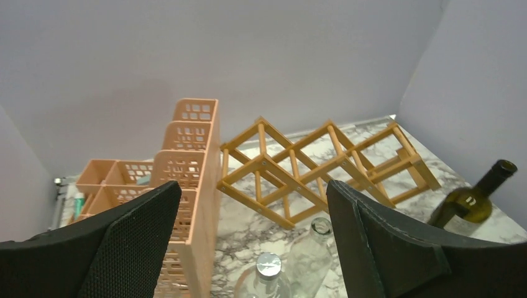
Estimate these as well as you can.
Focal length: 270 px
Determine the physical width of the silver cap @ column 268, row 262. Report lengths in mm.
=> approx. 32 millimetres
